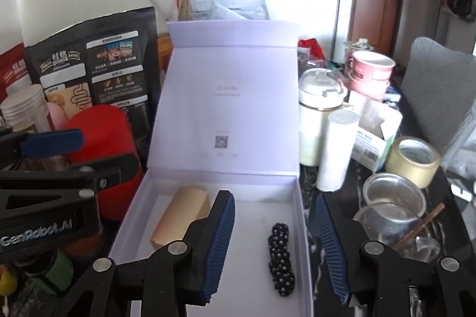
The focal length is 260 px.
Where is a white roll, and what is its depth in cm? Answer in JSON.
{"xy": [343, 121], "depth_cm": 35.6}
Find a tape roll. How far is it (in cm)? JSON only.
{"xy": [404, 161], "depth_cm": 42.0}
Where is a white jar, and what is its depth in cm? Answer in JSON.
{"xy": [322, 89], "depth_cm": 39.3}
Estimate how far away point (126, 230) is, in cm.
27.1
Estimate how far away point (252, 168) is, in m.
0.36
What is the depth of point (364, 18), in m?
3.43
